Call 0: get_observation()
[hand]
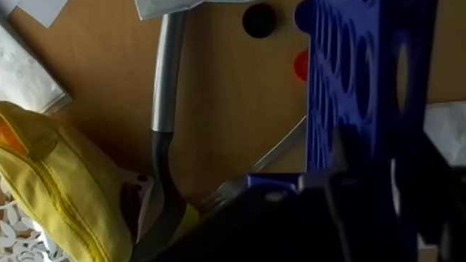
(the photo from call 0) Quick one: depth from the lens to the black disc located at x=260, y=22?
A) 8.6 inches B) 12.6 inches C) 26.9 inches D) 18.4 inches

D)

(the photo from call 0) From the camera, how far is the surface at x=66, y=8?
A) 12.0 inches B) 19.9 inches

B)

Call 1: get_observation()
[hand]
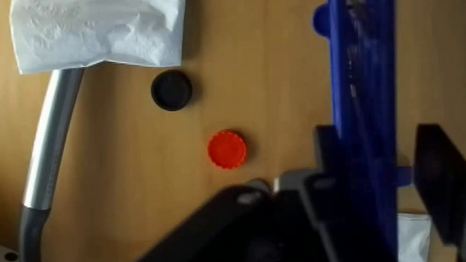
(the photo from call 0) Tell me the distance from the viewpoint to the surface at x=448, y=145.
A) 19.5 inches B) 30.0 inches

A)

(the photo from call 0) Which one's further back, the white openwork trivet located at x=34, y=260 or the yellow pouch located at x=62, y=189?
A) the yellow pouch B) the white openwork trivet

B)

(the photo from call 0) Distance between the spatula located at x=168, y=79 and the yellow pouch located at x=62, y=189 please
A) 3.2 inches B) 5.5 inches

B)

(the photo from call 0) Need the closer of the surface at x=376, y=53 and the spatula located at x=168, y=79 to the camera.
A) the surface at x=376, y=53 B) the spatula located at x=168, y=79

A)

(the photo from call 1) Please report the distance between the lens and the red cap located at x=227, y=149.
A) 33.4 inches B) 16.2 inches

B)

